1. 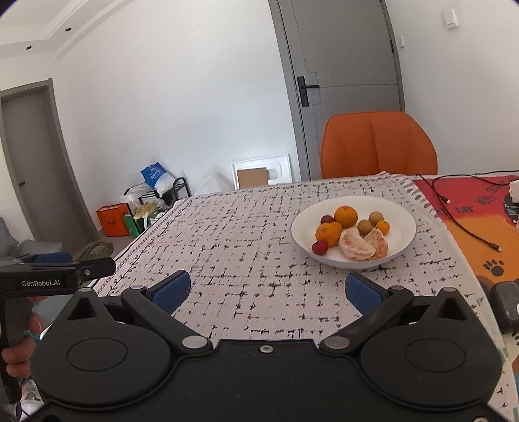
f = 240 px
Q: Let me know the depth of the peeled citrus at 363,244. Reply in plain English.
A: In this image, the depth of the peeled citrus at 363,244 is roughly 0.33 m.
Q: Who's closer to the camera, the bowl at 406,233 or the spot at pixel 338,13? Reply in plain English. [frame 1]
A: In the depth comparison of the bowl at 406,233 and the spot at pixel 338,13, the closer one is the bowl at 406,233.
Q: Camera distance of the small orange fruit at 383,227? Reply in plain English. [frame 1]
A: From the look of it, the small orange fruit at 383,227 is 0.36 m from the camera.
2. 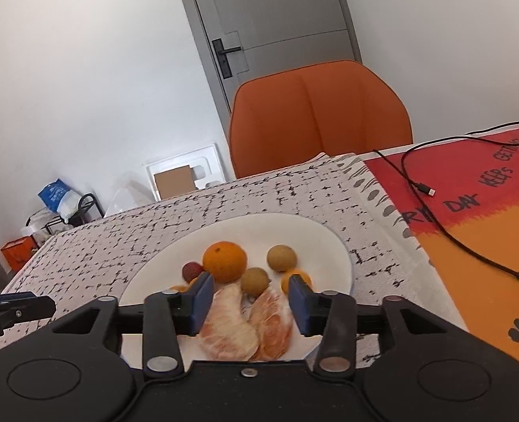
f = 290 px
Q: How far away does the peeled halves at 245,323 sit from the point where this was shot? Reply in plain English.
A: From the viewpoint of this photo, the peeled halves at 245,323 are 0.21 m away.
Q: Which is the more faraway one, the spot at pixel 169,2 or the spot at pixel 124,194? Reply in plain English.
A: Between the spot at pixel 169,2 and the spot at pixel 124,194, the more distant from the lens is the spot at pixel 124,194.
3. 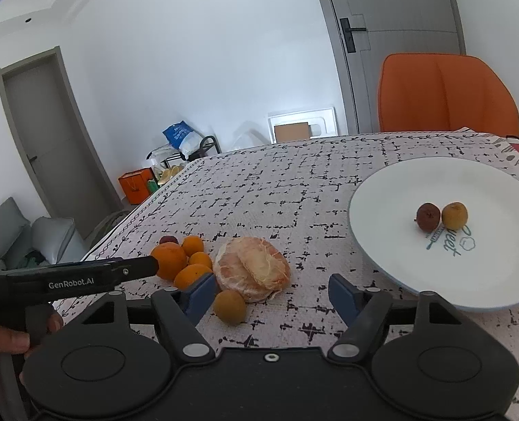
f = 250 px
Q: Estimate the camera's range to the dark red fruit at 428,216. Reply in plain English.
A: From the lens, the dark red fruit at 428,216 is about 0.19 m away.
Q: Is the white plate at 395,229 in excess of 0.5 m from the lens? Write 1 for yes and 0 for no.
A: 0
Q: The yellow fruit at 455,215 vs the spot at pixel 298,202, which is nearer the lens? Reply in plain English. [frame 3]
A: In the comparison between the yellow fruit at 455,215 and the spot at pixel 298,202, the closer to the camera is the yellow fruit at 455,215.
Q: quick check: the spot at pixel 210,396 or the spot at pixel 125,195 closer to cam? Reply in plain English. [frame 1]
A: Between the spot at pixel 210,396 and the spot at pixel 125,195, the one more in the foreground is the spot at pixel 210,396.
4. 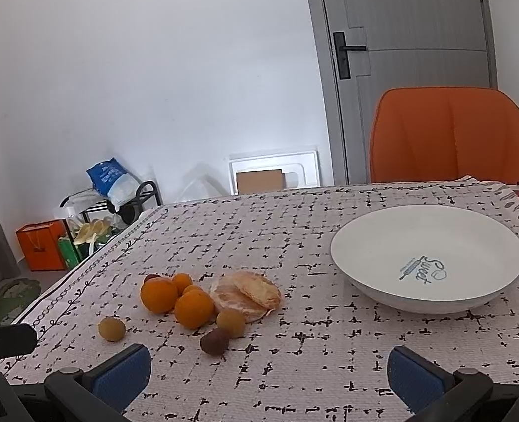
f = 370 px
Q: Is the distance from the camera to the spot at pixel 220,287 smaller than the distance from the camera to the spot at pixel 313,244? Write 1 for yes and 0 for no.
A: 1
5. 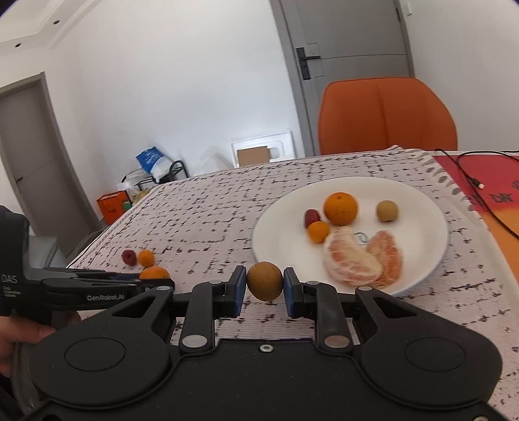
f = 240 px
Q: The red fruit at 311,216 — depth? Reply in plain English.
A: In this image, the depth of the red fruit at 311,216 is roughly 0.28 m.
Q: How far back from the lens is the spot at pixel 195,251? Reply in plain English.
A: The estimated depth of the spot at pixel 195,251 from the camera is 0.32 m.
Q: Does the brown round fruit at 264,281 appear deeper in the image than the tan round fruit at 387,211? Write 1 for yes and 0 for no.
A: 0
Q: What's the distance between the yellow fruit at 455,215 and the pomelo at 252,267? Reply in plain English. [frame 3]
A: The real-world distance between the yellow fruit at 455,215 and the pomelo at 252,267 is approximately 0.18 m.
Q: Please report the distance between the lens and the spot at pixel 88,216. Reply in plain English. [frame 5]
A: The spot at pixel 88,216 is at a depth of 2.25 m.
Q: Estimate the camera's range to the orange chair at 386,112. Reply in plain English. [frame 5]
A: Looking through the camera, the orange chair at 386,112 is about 0.67 m away.
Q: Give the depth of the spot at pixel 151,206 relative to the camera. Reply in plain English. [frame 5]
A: The distance between the lens and the spot at pixel 151,206 is 0.51 m.
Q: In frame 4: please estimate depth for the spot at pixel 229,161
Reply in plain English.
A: From where the picture was taken, the spot at pixel 229,161 is about 1.97 m away.
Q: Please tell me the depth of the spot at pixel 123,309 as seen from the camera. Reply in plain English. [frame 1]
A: The spot at pixel 123,309 lies at roughly 0.07 m from the camera.
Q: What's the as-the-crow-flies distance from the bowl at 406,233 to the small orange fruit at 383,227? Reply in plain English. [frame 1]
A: Taking depth into account, the bowl at 406,233 and the small orange fruit at 383,227 are 0.04 m apart.
